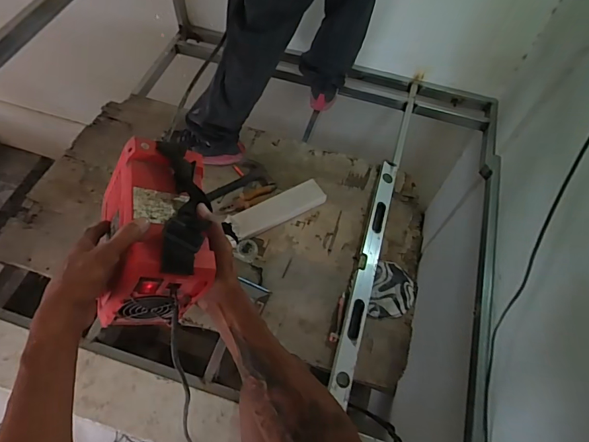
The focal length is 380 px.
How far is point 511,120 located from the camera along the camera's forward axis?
4.447ft

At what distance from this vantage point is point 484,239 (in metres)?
1.257

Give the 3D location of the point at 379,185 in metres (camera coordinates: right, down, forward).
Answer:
(0.272, -0.114, 1.241)

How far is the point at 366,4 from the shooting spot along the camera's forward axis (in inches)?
44.72

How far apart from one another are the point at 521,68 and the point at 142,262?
1464mm

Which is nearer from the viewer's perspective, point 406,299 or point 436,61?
point 406,299

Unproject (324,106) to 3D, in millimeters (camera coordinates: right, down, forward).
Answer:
(108, -419, 1406)

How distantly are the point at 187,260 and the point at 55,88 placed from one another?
8.377ft

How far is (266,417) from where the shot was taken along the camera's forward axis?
1.425 ft

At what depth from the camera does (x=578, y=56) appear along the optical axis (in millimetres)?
1050

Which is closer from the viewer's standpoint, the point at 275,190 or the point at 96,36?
the point at 275,190

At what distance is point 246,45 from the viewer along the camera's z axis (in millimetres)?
964

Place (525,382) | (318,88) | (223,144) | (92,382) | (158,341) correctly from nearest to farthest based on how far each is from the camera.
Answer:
(525,382) < (92,382) < (223,144) < (318,88) < (158,341)

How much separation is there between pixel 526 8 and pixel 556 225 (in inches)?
33.79

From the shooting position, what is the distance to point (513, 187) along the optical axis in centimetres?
117.6

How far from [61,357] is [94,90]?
229.6cm

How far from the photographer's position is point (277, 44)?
978 millimetres

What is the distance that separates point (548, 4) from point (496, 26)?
0.158 metres

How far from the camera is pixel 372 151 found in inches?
68.23

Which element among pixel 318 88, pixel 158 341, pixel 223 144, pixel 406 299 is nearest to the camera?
pixel 406 299

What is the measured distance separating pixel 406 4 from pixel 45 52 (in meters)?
2.083

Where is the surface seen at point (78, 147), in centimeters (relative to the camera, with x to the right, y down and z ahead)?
(-71.1, -24.3, 126.4)

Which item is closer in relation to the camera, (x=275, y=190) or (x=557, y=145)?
(x=557, y=145)
